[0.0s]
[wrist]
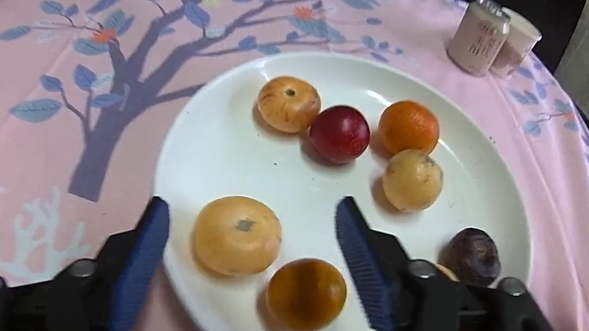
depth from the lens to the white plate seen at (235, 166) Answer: About 21.3 centimeters
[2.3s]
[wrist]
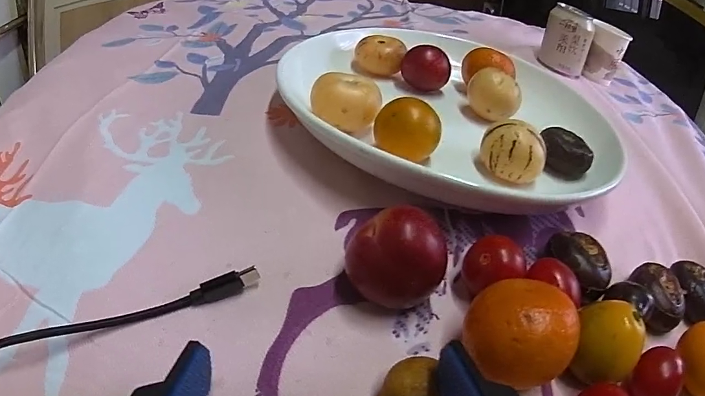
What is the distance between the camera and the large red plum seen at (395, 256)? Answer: About 14.5 centimeters
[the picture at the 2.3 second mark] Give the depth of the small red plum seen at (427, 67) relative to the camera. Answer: About 27.4 centimeters
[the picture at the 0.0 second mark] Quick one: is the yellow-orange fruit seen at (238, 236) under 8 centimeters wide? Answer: Yes
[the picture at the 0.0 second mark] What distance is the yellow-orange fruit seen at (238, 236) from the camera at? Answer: About 14.7 centimeters
